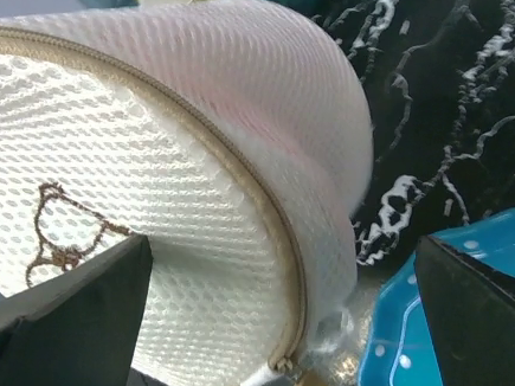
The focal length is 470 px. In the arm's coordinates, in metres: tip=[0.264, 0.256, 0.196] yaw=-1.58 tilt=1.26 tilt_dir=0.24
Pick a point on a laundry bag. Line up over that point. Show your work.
Laundry bag: at (203, 128)
Where the gripper would land: (279, 244)
Error right in the picture ≈ 0.004 m
Error up in the picture ≈ 0.026 m
Picture right, in the arm's axes = (cos(yaw), sin(yaw)) = (cos(-1.58), sin(-1.58)) = (-0.009, -1.000)
Picture up, in the arm's axes = (-sin(yaw), cos(yaw)) = (1.000, -0.009)
Move = error right * picture right + error up * picture up = 0.004 * (-0.009, -1.000) + 0.026 * (1.000, -0.009) = (0.026, -0.004) m
New position = tip + move = (0.264, 0.256) + (0.026, -0.004) = (0.290, 0.252) m
Length of the move = sqrt(0.026^2 + (-0.004)^2) = 0.026 m
Lined up before the move (within 0.02 m)? 0.026 >= 0.02, so no
